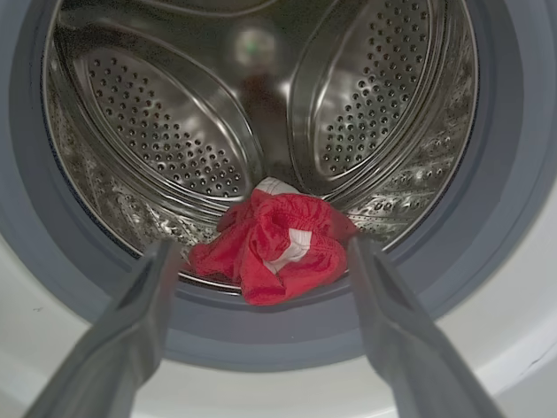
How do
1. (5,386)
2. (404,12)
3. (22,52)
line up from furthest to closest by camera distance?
(404,12), (5,386), (22,52)

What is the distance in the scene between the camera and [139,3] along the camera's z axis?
1.817 feet

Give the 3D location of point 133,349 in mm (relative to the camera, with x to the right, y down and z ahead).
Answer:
(-28, 27, 81)

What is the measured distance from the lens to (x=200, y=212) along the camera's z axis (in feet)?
2.260

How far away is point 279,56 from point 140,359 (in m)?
0.559

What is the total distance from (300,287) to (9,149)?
0.233 m

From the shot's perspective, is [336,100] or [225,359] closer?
[225,359]

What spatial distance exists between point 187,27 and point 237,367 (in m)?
0.433

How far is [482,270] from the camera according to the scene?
29.2 centimetres

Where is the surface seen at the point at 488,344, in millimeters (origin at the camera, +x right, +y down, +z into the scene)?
(158, 103, 328)

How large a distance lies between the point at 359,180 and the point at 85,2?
45.0cm

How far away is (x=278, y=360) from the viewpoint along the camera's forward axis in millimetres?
328

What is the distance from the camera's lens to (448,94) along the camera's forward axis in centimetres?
58.9

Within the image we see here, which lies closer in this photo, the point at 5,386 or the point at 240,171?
the point at 5,386

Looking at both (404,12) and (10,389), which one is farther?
(404,12)

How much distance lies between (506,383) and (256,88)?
1.510 feet

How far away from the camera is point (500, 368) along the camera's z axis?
12.91 inches

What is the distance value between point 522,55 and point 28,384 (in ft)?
1.265

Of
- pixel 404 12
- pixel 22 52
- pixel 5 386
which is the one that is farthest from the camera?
pixel 404 12

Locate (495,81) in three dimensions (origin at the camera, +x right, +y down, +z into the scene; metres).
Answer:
(0.130, -0.077, 0.268)

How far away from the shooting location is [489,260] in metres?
0.288

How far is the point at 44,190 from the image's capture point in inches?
11.00

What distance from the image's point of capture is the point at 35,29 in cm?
23.0
